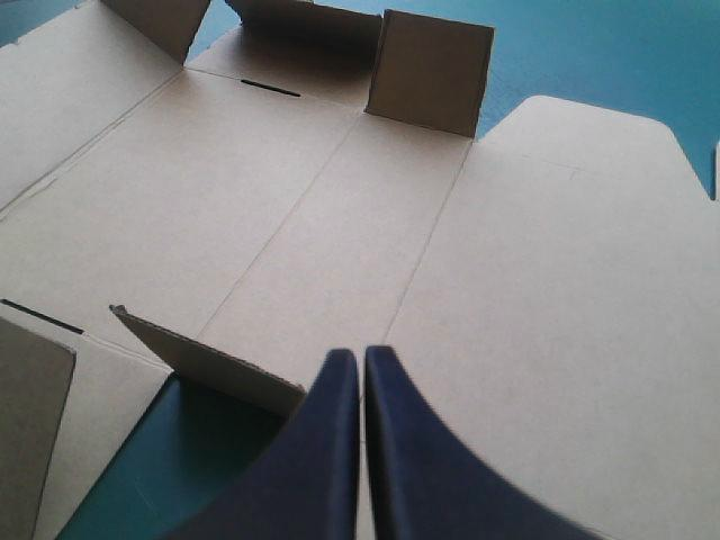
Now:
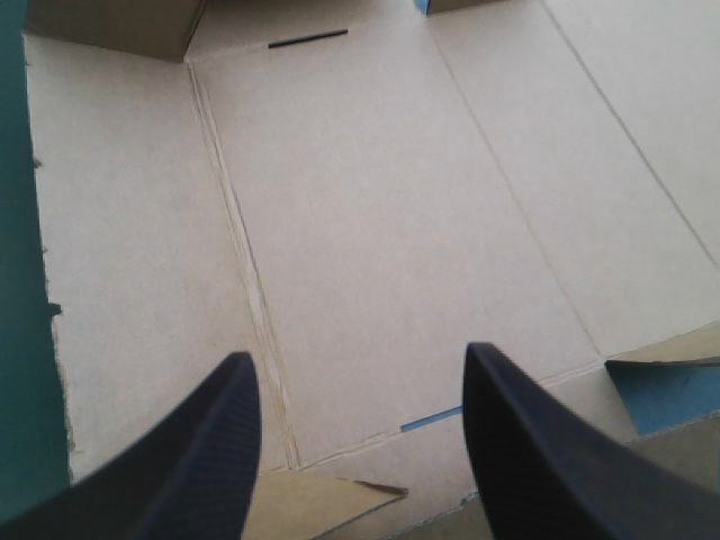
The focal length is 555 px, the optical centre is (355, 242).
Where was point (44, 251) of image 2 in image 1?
out of view
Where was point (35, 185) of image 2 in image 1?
out of view
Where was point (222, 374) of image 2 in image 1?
on the gripper
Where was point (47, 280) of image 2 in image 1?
out of view
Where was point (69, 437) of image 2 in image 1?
out of view
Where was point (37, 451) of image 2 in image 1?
out of view
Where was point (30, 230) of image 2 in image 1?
out of view
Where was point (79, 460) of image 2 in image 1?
out of view
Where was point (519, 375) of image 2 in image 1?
on the gripper
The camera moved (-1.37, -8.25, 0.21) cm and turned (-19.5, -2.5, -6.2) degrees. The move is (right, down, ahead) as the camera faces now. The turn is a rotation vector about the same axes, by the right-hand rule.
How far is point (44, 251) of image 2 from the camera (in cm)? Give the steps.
Same point in image 1: out of view, so can't triangulate
Estimated depth ≈ 31.9 cm
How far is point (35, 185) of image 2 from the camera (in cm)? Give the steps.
Same point in image 1: out of view, so can't triangulate
Estimated depth ≈ 33.6 cm
